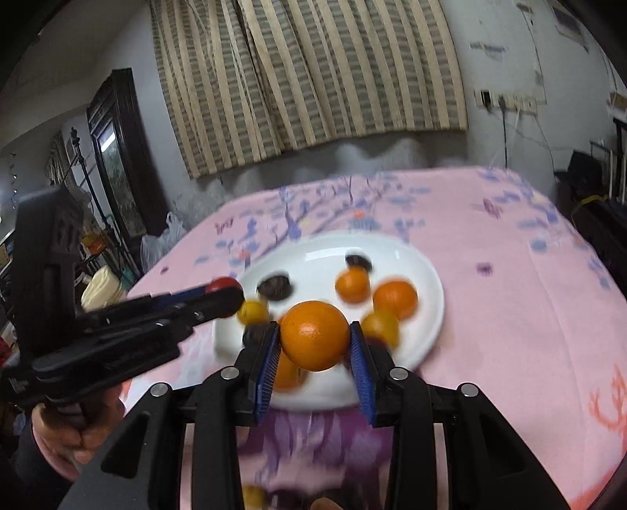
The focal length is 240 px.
1. Is the orange fruit at pixel [314, 330] too wide to be grasped by fingers that can open only to 3 in?
Nope
2. quick depth q: does the small yellow fruit at pixel [253, 312] need to go farther from the cam or closer to the cam to get to the orange fruit at pixel [314, 330]?
Closer
3. Versus the orange fruit at pixel [314, 330], is the white oval plate at pixel [312, 261] closer or farther in camera depth?
Farther
